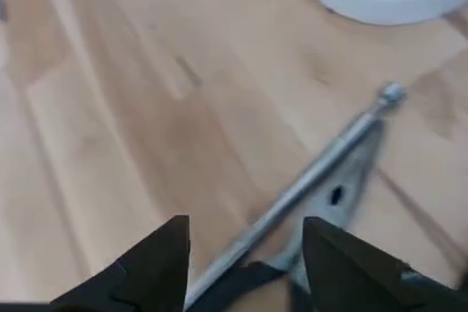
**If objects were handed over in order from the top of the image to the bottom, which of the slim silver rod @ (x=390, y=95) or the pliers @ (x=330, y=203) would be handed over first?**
the slim silver rod

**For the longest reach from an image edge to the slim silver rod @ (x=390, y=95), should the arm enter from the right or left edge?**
left

